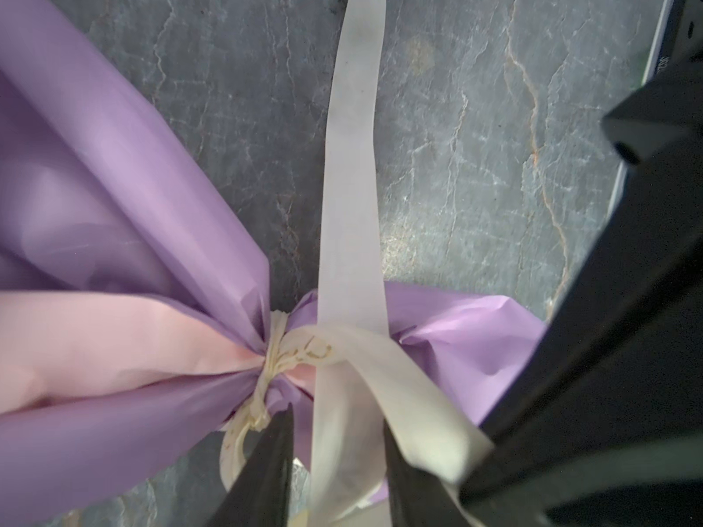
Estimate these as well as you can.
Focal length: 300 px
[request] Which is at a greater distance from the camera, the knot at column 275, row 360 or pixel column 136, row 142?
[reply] The knot at column 275, row 360, I'd say.
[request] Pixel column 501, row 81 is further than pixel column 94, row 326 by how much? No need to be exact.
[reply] by 5 inches
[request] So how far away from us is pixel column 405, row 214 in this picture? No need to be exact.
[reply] About 7 inches from the camera.
